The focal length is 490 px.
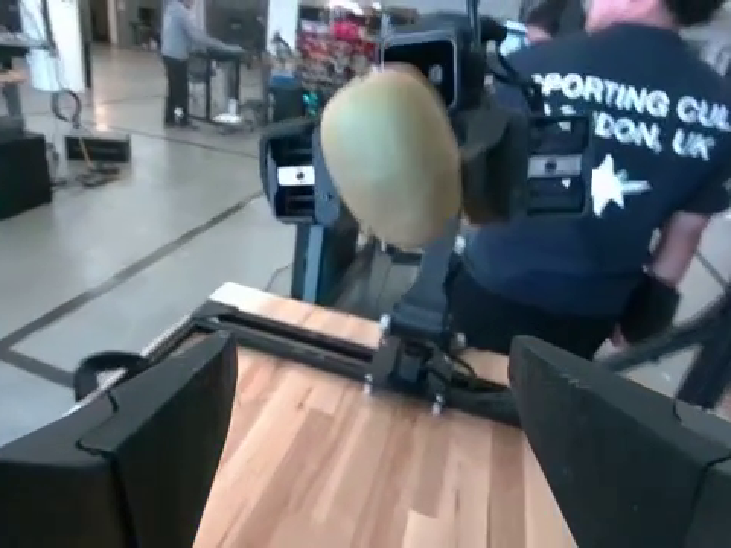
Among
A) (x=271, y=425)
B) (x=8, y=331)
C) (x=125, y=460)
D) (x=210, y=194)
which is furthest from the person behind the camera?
(x=210, y=194)

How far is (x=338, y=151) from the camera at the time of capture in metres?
0.194

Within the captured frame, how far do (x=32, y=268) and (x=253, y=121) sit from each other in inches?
152.57

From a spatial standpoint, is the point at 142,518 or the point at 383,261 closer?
the point at 142,518

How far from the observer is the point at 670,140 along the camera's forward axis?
0.910 meters

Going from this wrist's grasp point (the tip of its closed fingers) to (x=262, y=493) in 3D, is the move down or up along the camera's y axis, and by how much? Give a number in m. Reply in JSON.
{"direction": "down", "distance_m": 0.235}

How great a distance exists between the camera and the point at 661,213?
0.968 metres

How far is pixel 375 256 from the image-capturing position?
10.064ft

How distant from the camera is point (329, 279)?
2296mm

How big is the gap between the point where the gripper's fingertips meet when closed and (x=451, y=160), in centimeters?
11.0

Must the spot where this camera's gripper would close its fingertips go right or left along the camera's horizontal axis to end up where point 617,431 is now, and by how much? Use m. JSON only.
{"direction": "right", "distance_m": 0.036}

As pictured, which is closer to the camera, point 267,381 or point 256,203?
point 267,381

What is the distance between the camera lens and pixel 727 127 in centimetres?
91.1

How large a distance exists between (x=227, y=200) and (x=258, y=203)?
0.819 feet

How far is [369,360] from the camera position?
81.3cm

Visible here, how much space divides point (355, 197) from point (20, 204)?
12.489ft

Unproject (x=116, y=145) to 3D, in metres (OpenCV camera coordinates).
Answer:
(-2.235, -1.155, 4.254)

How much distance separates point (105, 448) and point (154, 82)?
7.243 metres

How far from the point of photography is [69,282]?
2496 mm

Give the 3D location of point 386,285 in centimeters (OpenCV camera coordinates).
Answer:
(10.9, 6.5, 279.9)

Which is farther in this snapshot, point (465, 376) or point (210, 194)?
point (210, 194)

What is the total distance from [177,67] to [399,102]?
5.807 meters

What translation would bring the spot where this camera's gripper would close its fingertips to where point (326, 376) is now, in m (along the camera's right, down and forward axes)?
(-0.064, 0.142, 0.663)

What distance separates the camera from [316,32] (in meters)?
5.504

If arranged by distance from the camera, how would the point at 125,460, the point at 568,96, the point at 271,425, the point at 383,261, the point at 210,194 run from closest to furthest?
1. the point at 125,460
2. the point at 271,425
3. the point at 568,96
4. the point at 383,261
5. the point at 210,194

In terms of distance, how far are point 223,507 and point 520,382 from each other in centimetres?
52.7

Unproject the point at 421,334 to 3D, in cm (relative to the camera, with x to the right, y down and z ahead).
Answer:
(7.8, 8.6, 71.4)
